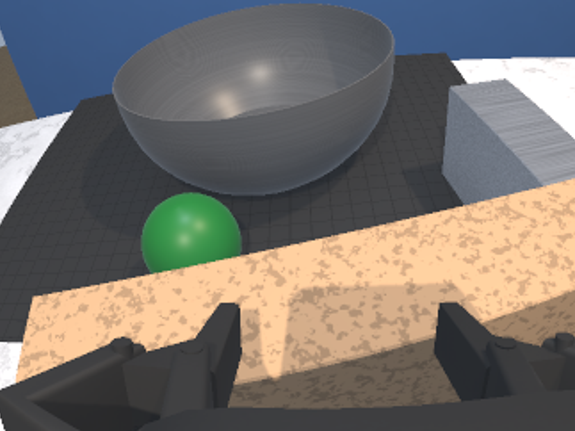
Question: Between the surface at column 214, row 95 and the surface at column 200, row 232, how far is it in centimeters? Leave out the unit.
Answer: 24.5

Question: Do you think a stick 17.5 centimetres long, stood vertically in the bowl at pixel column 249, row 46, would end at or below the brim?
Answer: no

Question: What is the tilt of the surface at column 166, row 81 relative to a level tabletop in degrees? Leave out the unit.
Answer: 74

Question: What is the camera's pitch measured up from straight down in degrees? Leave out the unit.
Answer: 47

